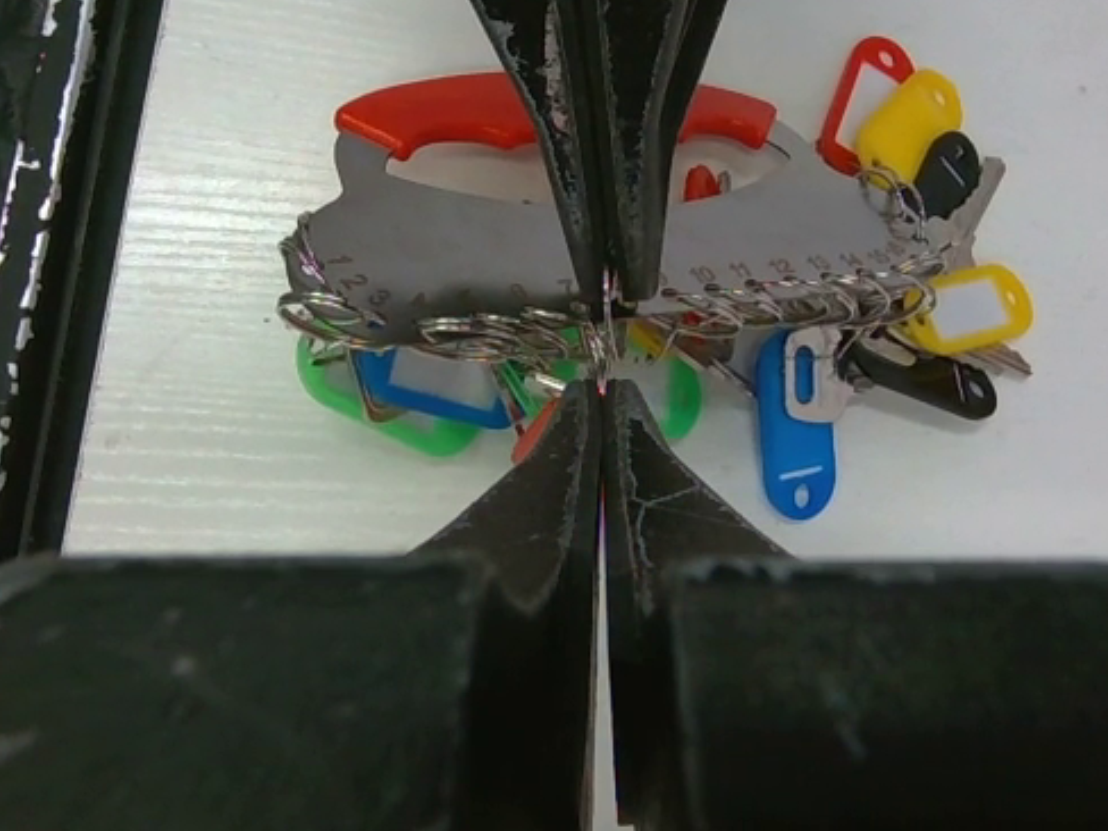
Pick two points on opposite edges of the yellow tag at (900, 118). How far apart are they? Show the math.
Physical span ≈ 1.7 cm
Edge pixels: (884, 102), (928, 146)
Span in pixels = sqrt((928 - 884)^2 + (146 - 102)^2) = 62 px
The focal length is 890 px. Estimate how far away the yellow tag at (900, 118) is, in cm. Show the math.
Depth = focal length * physical span / span in pixels = 890 * 1.7 / 62 = 24.4 cm
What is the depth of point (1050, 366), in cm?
25.3
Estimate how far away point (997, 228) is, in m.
0.259
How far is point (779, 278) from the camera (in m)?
0.187
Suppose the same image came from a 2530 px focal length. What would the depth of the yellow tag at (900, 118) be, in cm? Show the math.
Depth = focal length * physical span / span in pixels = 2530 * 1.7 / 62 = 69.4 cm
